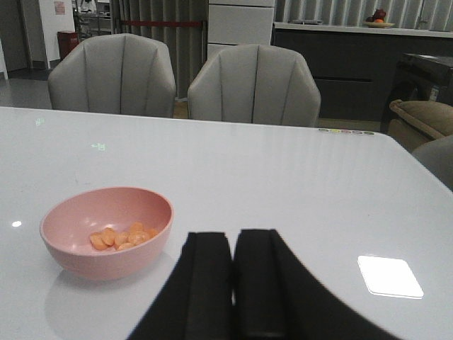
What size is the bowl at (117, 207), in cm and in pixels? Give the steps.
True size ≈ 12.7 cm
Edge pixels: (48, 248), (172, 217)
Size in pixels = √((172 - 48)² + (248 - 217)²) = 128 px
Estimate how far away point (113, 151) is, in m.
0.703
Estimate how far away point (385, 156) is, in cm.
73.9
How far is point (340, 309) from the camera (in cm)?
7.6
